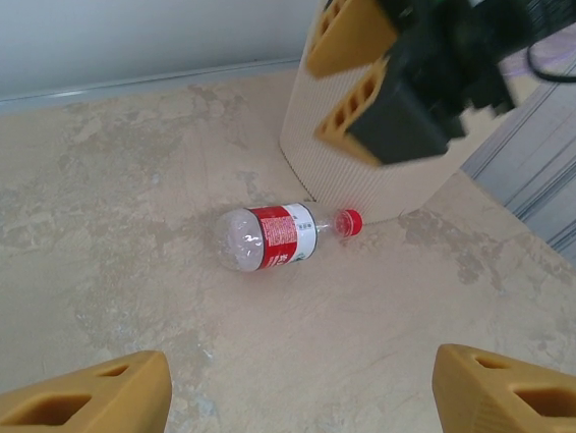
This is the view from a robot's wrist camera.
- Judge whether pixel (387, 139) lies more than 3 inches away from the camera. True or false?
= true
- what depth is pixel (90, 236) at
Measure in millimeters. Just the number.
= 390
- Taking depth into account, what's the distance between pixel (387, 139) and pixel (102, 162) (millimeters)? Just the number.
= 369
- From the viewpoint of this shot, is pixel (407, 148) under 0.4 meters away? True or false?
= true
